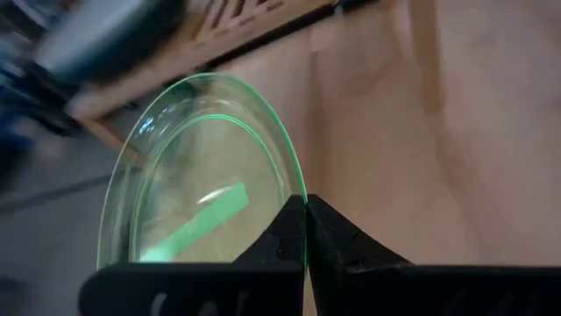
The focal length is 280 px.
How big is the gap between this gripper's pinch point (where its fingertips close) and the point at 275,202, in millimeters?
23

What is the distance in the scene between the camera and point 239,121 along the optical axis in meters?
0.142

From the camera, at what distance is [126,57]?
0.305 meters

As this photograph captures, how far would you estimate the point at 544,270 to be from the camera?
1.39 inches

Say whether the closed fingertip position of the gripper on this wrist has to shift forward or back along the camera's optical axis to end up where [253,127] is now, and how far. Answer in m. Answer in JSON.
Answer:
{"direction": "forward", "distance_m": 0.027}

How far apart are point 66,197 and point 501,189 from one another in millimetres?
3320

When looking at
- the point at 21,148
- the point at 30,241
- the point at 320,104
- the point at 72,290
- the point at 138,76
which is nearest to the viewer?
the point at 138,76

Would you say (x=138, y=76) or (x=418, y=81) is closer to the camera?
(x=138, y=76)

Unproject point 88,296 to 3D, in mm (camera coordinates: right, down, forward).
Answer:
(-24, 17, 35)

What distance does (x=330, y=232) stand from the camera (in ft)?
0.243

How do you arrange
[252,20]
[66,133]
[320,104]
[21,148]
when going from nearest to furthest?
[252,20] < [320,104] < [66,133] < [21,148]

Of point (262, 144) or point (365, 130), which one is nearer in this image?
point (262, 144)

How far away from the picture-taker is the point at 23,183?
339.1 centimetres

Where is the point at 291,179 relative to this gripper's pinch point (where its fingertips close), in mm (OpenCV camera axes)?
(-6, -11, 14)

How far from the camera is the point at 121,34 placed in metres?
0.279

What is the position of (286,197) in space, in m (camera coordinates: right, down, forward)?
(0.002, 0.016, 0.125)

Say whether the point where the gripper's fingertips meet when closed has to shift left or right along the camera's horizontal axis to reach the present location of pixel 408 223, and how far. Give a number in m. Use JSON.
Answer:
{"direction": "right", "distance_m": 0.098}

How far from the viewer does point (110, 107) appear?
32.9cm

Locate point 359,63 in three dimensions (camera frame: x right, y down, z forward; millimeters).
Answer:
(115, -145, 422)

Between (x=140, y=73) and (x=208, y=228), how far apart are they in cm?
22.2

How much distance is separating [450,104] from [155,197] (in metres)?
0.301

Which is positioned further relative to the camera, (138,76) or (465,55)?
(465,55)

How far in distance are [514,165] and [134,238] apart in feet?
0.946

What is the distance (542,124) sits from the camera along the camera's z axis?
24.6 centimetres

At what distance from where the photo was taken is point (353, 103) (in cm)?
37.3

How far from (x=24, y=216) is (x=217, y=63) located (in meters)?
3.265

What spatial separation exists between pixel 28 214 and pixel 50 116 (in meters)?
1.421
